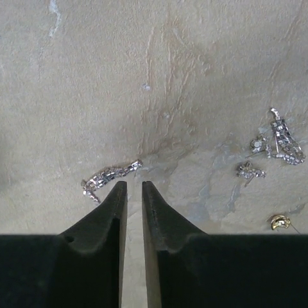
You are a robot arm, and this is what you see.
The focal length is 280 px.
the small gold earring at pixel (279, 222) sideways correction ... Right by 9.6 cm
